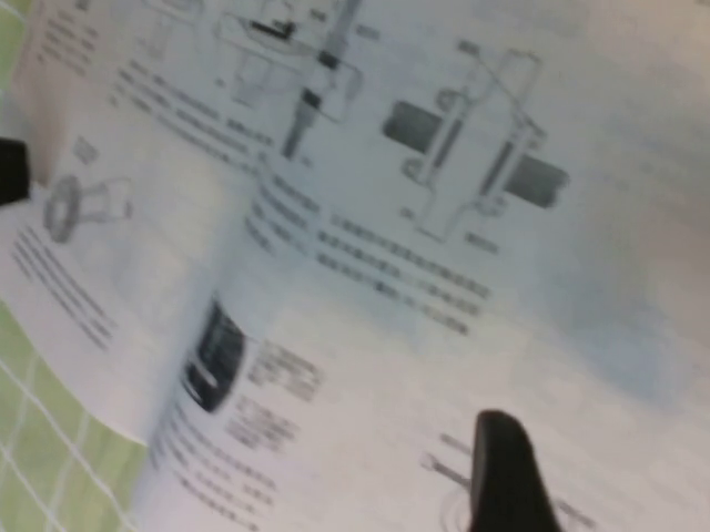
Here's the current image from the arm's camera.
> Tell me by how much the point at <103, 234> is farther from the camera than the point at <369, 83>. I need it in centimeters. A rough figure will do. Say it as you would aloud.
Eight centimetres.
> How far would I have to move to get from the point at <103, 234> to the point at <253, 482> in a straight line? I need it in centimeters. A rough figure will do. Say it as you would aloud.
Eleven centimetres.
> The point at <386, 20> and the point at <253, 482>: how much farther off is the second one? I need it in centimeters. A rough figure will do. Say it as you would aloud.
Three centimetres.
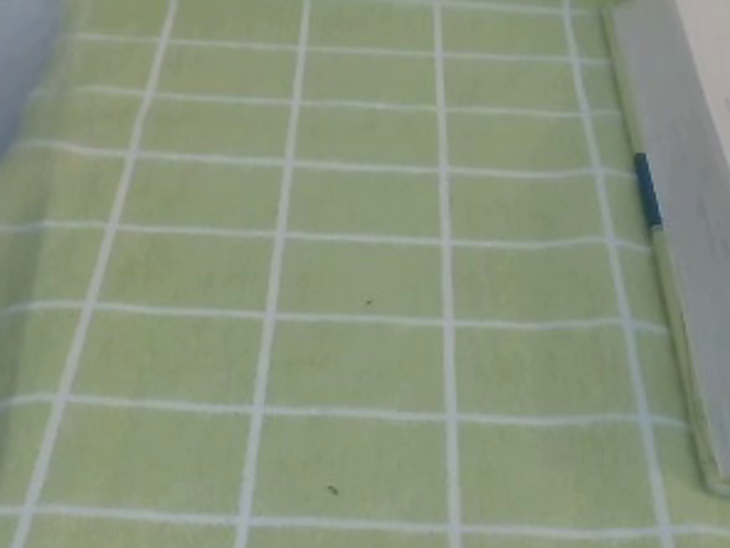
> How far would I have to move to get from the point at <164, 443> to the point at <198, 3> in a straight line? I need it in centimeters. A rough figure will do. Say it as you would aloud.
Twenty-five centimetres.
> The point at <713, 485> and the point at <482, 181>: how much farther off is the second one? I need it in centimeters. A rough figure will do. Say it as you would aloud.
Twelve centimetres.
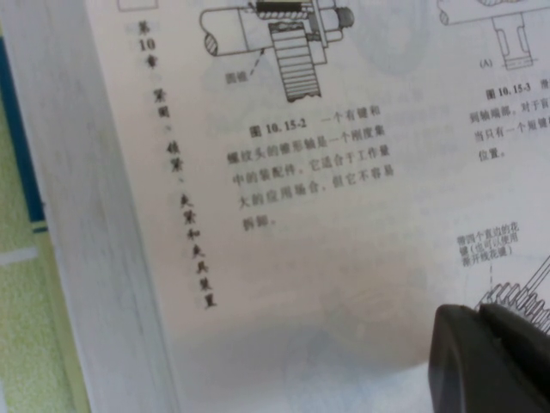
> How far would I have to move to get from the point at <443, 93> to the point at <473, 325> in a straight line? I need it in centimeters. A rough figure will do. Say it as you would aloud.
Six centimetres.
